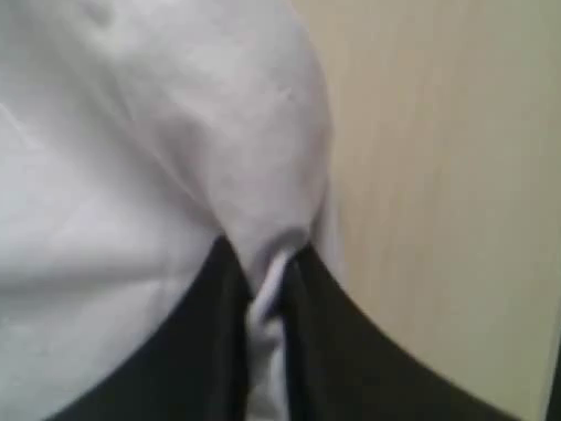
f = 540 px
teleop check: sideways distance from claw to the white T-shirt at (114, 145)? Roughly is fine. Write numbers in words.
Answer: Left by three centimetres.
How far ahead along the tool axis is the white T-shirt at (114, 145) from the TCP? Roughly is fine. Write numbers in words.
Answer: Two centimetres.
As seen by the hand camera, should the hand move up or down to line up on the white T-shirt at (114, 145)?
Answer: Up.
